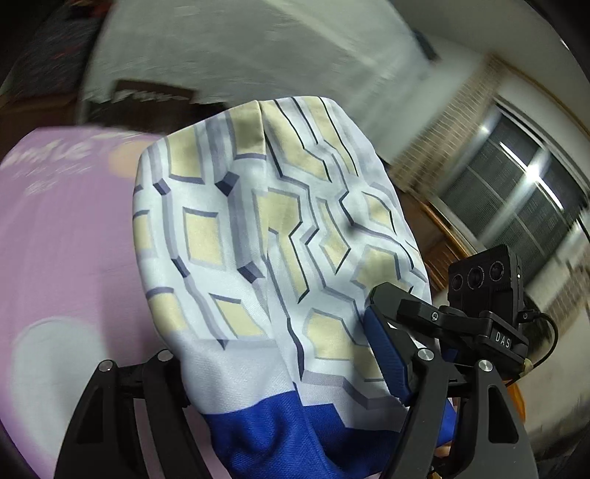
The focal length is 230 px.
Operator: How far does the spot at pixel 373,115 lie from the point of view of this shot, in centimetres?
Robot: 127.4 centimetres.
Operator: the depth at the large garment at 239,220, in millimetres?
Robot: 97 millimetres.
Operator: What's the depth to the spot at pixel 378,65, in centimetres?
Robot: 99.3 centimetres.
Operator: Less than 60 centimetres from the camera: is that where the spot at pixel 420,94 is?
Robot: No.
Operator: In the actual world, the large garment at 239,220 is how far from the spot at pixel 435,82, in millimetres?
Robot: 1907 millimetres.
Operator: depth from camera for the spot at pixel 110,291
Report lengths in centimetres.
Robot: 18.9 centimetres.
